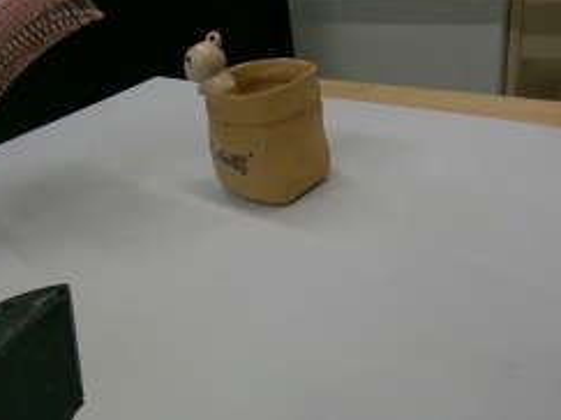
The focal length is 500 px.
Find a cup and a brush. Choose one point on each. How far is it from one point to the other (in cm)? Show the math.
Cup: pixel (268, 130), depth ≈ 30.6 cm
Brush: pixel (12, 45), depth ≈ 33.3 cm
Gap across the image ≈ 18.3 cm
Depth gap = 33.3 - 30.6 = 2.7 cm
Straight-line distance = √(gap across the image² + depth gap²) = √(18.3² + 2.7²) = 18.5 cm
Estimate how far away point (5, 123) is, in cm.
127.6
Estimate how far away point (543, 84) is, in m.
1.517
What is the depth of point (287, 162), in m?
0.320
